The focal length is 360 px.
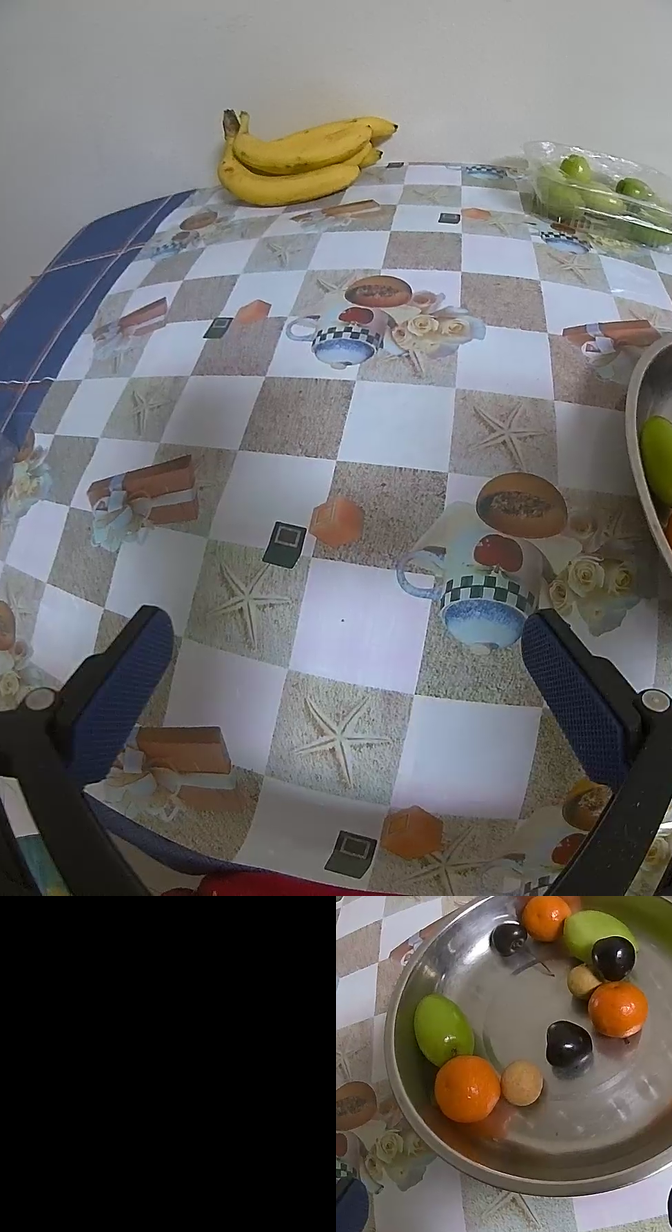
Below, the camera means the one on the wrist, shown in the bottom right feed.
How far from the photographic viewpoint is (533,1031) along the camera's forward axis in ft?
0.79

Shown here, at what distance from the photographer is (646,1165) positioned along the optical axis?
0.16 meters

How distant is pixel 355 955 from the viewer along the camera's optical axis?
32.9 centimetres

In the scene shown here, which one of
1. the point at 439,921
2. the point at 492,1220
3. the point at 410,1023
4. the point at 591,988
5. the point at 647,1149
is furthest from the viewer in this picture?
the point at 439,921

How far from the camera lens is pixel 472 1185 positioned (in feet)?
0.69

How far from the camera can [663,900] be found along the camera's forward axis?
0.22 metres

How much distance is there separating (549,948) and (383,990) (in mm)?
146

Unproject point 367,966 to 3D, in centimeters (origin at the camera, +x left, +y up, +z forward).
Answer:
(13.2, 9.5, 31.7)

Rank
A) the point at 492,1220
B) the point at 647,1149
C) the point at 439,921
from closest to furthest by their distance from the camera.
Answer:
the point at 647,1149
the point at 492,1220
the point at 439,921

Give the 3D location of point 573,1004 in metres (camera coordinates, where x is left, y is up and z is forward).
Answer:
(-0.048, 0.042, 0.240)

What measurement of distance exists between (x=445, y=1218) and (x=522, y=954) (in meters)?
0.20

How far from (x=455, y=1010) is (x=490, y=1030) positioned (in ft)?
0.11

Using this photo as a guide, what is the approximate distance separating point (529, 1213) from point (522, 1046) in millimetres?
108

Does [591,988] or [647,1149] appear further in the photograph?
[591,988]

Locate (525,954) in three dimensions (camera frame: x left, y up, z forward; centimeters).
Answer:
(-1.6, 8.5, 26.7)

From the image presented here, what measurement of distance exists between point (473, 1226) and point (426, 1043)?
118mm

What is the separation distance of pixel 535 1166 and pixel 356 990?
23.1 centimetres

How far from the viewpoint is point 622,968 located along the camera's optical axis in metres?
0.20

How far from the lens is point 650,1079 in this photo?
20.6cm

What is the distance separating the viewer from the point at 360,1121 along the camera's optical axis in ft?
0.82

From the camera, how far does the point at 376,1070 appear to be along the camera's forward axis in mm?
264

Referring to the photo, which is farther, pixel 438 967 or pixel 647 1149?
pixel 438 967

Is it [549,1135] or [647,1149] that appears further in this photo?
[549,1135]
